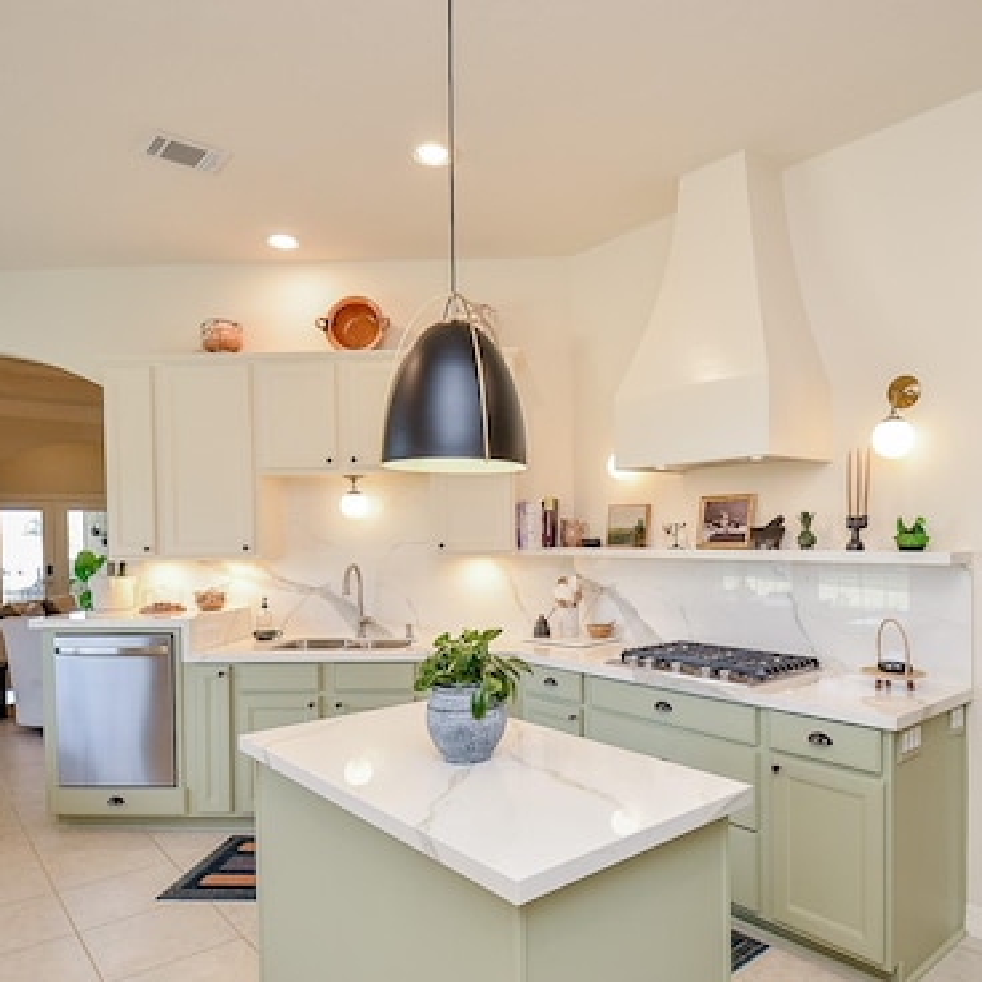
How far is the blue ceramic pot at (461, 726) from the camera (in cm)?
198.9
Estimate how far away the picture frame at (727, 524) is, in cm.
367.9
